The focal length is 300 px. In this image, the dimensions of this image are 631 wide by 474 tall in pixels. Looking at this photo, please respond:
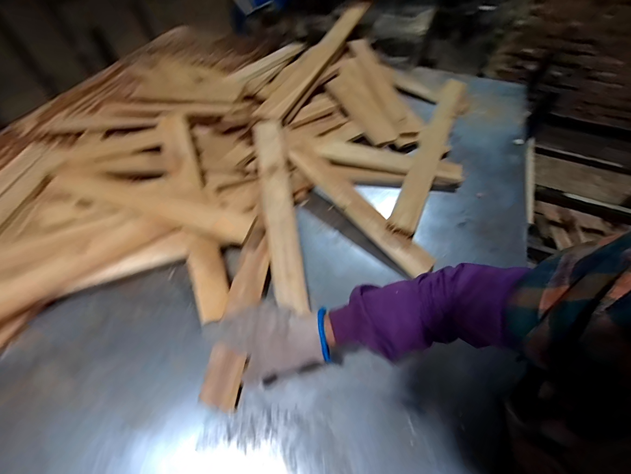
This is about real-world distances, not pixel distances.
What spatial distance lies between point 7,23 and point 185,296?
2025 mm

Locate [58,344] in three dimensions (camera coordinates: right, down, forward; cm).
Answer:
(-45.8, 19.2, 52.7)

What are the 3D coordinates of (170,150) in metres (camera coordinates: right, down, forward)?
(-0.339, -0.202, 0.692)

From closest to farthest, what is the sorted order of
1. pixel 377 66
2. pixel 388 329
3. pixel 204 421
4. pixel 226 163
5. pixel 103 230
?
pixel 388 329
pixel 204 421
pixel 103 230
pixel 226 163
pixel 377 66

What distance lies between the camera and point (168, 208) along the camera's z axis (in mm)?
626

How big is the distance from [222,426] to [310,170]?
0.53 m

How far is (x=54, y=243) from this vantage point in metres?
0.60

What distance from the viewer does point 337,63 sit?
39.33 inches

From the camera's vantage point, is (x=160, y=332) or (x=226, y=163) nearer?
(x=160, y=332)

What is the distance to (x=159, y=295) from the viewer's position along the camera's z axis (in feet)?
1.93

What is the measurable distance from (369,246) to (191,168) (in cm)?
43.7

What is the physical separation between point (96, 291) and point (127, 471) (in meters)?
0.31

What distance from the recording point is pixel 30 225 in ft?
2.05

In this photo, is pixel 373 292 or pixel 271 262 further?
pixel 271 262

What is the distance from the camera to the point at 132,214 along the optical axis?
24.73 inches

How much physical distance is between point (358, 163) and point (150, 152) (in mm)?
507

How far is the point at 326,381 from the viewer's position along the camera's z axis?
0.50 m

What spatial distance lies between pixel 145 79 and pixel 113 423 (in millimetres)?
1031

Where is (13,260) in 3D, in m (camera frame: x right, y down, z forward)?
(-0.590, 0.045, 0.579)

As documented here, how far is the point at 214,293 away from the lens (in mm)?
572

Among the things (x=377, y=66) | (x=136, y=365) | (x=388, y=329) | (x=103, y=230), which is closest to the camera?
(x=388, y=329)

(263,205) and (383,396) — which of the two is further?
(263,205)

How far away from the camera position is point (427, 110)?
0.98 metres
